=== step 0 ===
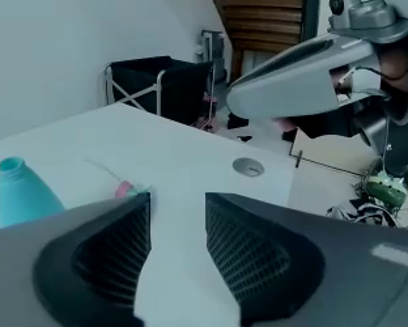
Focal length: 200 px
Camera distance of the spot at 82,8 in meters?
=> approximately 0.81 m
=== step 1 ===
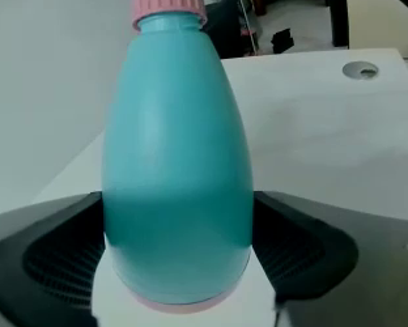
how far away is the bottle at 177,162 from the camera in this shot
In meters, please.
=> approximately 0.06 m
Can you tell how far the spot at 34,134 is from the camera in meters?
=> approximately 0.78 m
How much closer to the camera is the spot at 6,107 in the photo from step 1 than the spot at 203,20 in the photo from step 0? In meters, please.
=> 1.40 m
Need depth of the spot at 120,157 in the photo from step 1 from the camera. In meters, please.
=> approximately 0.06 m
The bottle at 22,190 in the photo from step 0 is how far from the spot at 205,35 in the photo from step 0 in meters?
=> approximately 2.37 m
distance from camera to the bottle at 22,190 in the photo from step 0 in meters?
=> approximately 0.13 m
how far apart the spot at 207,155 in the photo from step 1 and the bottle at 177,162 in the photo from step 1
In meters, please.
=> approximately 0.01 m
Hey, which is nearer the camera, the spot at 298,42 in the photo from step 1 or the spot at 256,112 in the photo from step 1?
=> the spot at 256,112 in the photo from step 1
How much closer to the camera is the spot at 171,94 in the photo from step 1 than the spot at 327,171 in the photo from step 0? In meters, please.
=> 1.64 m
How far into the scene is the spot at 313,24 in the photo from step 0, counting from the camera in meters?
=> approximately 1.41 m
